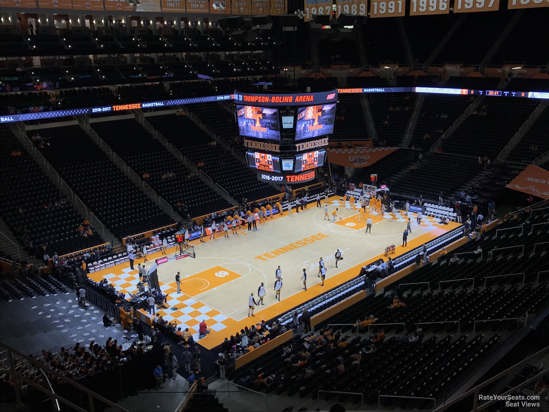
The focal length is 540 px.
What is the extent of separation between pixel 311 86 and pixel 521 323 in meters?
35.8

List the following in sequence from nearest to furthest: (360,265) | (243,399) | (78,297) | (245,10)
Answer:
1. (243,399)
2. (78,297)
3. (360,265)
4. (245,10)

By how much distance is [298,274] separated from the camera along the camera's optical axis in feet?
86.8

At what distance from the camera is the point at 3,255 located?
86.7ft

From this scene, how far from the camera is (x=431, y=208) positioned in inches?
1420

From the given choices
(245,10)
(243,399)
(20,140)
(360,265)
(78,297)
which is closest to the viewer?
(243,399)

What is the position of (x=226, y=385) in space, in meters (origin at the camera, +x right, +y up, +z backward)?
(-1.50, -5.65, -16.91)

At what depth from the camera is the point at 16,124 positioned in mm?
37062

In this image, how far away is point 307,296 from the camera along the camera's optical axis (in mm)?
24062

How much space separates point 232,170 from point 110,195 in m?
10.1

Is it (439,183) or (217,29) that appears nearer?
(439,183)

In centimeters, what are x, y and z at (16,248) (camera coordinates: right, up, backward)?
(-1321, -217, -2755)

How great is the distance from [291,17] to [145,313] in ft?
44.4

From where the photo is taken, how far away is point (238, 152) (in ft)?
141

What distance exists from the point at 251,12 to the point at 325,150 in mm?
22594

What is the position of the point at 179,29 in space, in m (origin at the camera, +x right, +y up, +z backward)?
(-8.27, 15.30, -46.66)

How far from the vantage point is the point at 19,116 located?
108 feet

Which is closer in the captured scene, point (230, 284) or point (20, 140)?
point (230, 284)

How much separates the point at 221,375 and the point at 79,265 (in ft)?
41.7

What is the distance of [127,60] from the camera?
43.8m

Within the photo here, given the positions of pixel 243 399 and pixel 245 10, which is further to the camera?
pixel 245 10

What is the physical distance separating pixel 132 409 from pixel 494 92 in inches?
1402

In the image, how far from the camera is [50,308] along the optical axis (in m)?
22.8
